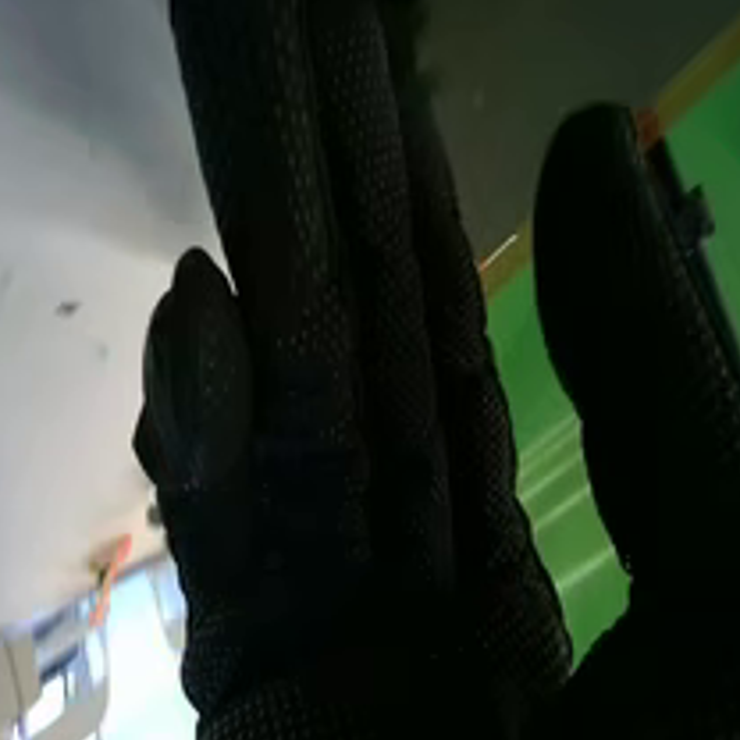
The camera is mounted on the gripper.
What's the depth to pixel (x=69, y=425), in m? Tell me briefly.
The z-distance from the camera to pixel (x=69, y=425) is 0.153 metres.
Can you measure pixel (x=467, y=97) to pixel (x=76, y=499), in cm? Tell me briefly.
Pixel (x=467, y=97) and pixel (x=76, y=499) are 21.4 centimetres apart.
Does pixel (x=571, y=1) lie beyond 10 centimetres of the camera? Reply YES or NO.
YES.
